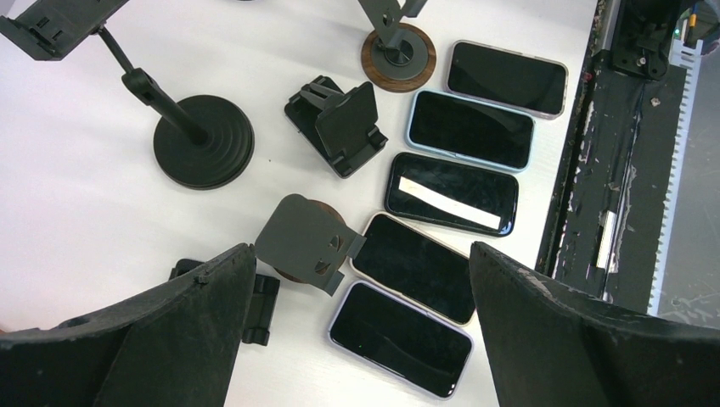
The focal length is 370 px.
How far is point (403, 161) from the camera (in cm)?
42.8
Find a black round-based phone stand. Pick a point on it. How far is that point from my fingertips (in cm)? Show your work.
Where the fingertips would meet: pixel (360, 250), depth ≈ 14.9 cm
Black round-based phone stand: pixel (205, 164), depth ≈ 41.0 cm
Ahead = object depth − fingertip depth = 41.0 − 14.9 = 26.1 cm
Right of the fingertips ≈ -17.7 cm
Down from the fingertips ≈ -6.3 cm
Straight-line distance = √(ahead² + right² + down²) = √(26.1² + (-17.7)² + (-6.3)²) = 32.2 cm
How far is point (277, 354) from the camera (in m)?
0.393
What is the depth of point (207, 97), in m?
0.428
